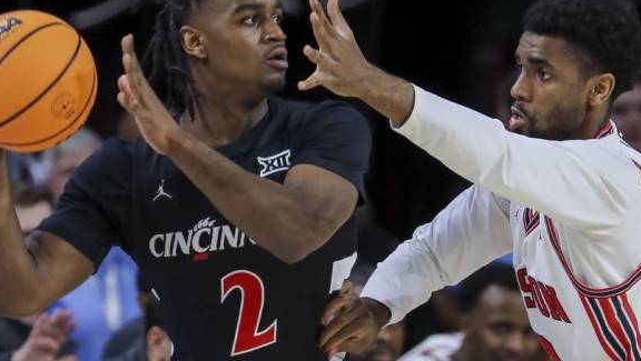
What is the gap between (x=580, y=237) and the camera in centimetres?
785

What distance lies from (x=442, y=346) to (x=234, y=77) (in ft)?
19.2

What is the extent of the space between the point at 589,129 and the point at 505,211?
2.31ft

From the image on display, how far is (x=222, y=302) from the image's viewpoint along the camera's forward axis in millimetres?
8269

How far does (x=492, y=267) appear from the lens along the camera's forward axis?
13.9m

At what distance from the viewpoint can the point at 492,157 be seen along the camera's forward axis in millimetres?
7207

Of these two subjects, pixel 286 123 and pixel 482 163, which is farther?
pixel 286 123

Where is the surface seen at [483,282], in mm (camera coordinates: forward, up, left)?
(13751, -461, -734)

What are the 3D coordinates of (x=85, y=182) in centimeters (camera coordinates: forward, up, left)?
(862, -1, 66)

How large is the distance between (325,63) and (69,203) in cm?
169

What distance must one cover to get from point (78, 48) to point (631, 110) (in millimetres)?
7848

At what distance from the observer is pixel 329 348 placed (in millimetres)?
8289

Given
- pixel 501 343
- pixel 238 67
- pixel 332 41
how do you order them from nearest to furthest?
1. pixel 332 41
2. pixel 238 67
3. pixel 501 343

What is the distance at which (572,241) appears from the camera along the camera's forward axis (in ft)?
26.0

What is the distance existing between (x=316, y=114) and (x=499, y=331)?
5.03 m

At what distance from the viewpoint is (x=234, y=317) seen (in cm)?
823

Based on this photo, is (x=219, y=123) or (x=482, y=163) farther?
(x=219, y=123)

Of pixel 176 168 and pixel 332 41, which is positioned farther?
pixel 176 168

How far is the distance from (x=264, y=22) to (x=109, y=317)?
648cm

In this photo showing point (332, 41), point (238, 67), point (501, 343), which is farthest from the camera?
point (501, 343)

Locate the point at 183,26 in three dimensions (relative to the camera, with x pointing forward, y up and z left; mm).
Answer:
(8606, 435, 387)

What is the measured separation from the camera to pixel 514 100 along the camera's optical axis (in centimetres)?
857

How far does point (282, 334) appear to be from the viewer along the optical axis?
8251 millimetres
